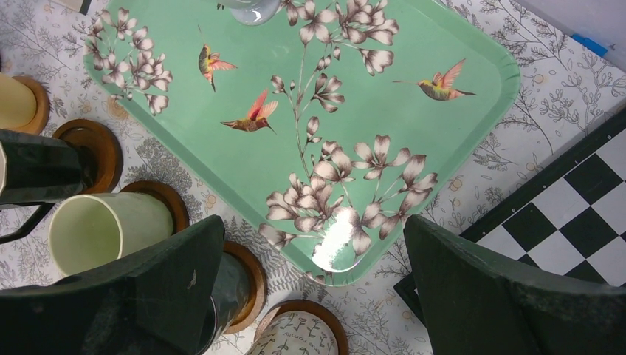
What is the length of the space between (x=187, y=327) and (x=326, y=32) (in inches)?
13.28

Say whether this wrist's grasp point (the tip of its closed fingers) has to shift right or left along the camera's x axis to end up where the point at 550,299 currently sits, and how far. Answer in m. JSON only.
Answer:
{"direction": "right", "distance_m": 0.043}

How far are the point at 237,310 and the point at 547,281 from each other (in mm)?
317

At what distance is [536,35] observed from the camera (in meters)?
0.323

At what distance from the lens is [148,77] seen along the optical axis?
15.83 inches

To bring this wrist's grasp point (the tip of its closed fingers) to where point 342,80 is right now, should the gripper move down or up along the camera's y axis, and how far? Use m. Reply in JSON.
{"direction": "up", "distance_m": 0.130}

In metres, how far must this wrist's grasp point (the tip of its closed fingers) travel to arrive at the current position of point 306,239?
0.220

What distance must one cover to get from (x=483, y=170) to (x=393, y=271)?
0.144 m

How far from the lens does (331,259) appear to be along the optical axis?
35.9 centimetres

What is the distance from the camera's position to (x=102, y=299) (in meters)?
0.065

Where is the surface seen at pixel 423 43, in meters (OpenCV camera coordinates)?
(0.115, -0.148, 0.340)

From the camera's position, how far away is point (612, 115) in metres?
0.310

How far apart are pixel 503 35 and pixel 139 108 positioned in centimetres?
43.0

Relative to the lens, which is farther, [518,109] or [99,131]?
[99,131]

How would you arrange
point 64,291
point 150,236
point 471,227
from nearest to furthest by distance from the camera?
1. point 64,291
2. point 471,227
3. point 150,236

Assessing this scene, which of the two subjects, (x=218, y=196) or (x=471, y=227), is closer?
(x=471, y=227)

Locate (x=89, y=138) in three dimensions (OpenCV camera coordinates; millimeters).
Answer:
(-293, -55, 409)

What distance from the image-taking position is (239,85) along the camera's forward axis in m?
0.378

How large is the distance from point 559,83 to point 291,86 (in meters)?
0.279

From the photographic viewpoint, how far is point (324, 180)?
359 millimetres

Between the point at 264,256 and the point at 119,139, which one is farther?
the point at 119,139

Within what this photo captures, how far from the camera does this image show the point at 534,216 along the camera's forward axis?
1.000 ft

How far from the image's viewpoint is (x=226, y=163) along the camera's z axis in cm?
38.2

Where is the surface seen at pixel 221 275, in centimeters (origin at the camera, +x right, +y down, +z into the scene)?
(-9.5, 9.4, 32.0)

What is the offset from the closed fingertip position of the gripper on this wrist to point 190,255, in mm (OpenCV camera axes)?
(-42, 7, -40)

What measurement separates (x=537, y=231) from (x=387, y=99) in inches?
7.75

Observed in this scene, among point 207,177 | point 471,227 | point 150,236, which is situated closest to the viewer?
point 471,227
